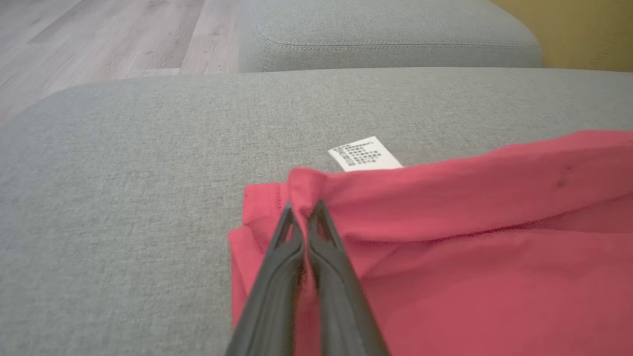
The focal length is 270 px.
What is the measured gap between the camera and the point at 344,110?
0.223 m

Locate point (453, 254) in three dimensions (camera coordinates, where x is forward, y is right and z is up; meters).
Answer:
(0.133, 0.066, -0.037)

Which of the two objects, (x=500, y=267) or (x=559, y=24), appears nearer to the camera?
(x=500, y=267)

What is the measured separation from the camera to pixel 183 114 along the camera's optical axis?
0.214m

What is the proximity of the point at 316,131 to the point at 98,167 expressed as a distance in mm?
148

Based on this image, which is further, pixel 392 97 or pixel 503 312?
pixel 392 97

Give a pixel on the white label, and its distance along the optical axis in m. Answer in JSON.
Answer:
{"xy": [366, 154], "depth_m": 0.185}

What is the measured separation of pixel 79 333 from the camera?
4.14 inches

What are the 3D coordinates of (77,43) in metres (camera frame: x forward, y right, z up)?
(1.107, -1.034, 0.585)

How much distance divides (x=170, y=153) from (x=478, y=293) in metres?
0.194

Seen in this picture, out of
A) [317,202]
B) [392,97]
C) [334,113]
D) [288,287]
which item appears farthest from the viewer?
[392,97]

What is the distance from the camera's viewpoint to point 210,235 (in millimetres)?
138

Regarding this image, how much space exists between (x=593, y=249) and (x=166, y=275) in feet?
0.701

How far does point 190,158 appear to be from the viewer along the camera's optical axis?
177mm

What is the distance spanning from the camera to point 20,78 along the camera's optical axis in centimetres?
90.0

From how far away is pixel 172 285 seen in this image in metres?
0.120

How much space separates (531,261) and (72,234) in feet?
0.776

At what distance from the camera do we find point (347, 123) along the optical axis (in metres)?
0.209
